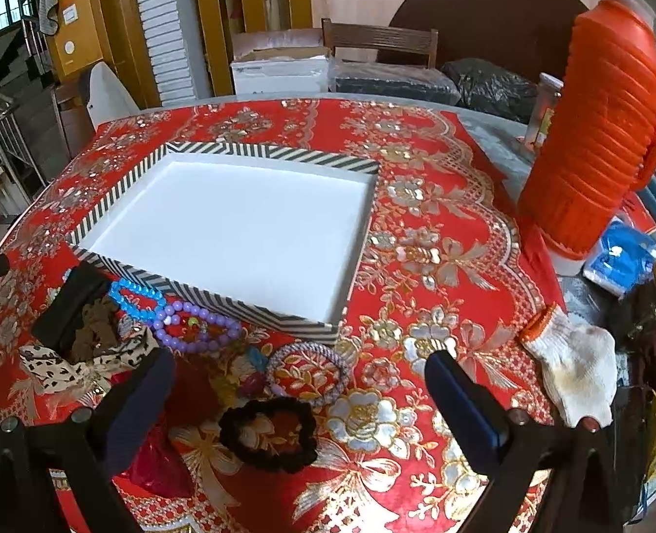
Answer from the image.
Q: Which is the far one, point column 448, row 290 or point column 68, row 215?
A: point column 68, row 215
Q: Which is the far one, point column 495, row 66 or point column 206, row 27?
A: point column 206, row 27
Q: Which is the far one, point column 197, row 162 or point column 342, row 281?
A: point column 197, row 162
